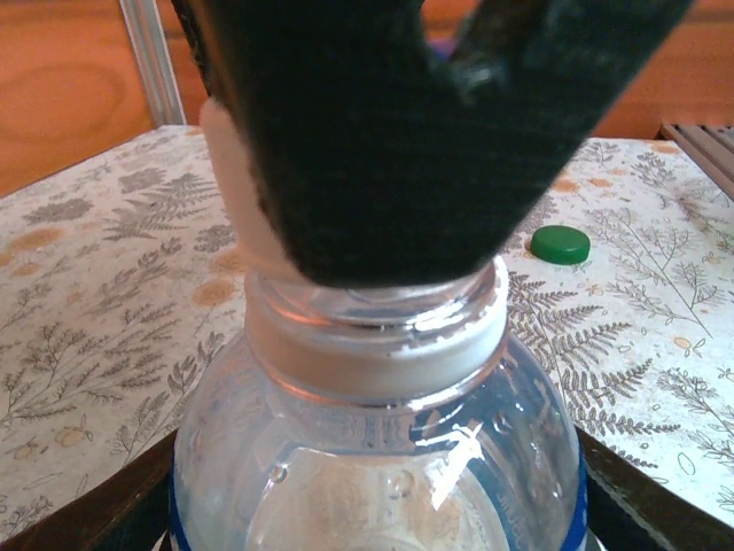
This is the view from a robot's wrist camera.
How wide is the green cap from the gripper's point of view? 3.8 cm
